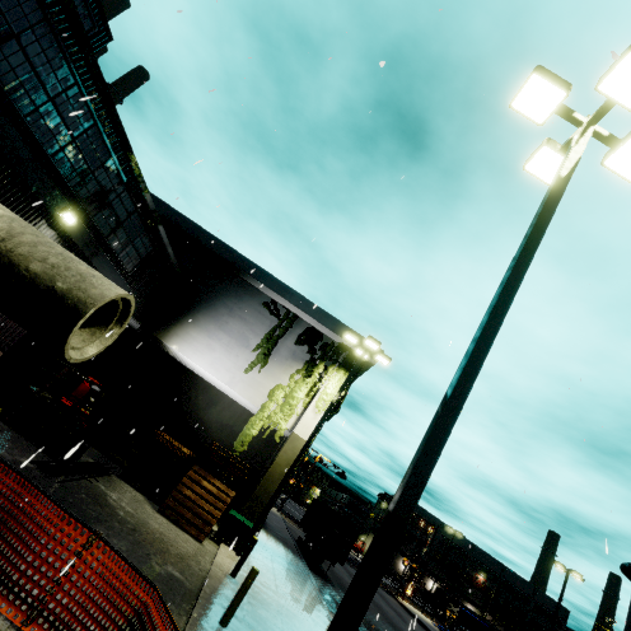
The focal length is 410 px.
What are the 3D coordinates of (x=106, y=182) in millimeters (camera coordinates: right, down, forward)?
(-5999, -3866, 11940)

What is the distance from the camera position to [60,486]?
11179mm

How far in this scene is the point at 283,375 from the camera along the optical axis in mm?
20716

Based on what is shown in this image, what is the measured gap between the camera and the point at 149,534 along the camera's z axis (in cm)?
1222

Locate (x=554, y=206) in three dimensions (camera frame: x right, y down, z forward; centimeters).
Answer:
(328, -150, 532)

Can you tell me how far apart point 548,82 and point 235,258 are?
56.8 feet

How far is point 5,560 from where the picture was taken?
5.79m

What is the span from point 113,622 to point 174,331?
16150mm

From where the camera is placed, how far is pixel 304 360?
2111cm

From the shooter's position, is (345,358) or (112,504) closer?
(112,504)

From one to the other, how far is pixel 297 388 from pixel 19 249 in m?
16.2

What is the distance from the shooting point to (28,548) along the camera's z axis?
19.1 feet

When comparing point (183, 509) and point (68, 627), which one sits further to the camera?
point (183, 509)

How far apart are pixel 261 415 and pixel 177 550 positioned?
776cm

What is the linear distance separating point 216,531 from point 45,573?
1184cm

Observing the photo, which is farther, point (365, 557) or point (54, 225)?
point (54, 225)

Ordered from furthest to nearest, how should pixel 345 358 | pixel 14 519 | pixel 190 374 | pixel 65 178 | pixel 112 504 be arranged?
1. pixel 190 374
2. pixel 345 358
3. pixel 112 504
4. pixel 65 178
5. pixel 14 519

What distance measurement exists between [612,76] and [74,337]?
26.9ft

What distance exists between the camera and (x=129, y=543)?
1061cm

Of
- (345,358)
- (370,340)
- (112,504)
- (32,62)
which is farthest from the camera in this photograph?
(345,358)

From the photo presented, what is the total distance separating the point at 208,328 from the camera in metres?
21.0

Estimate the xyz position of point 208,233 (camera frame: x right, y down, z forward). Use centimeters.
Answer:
(-561, -438, 2160)

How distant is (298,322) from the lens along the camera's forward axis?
2173 cm
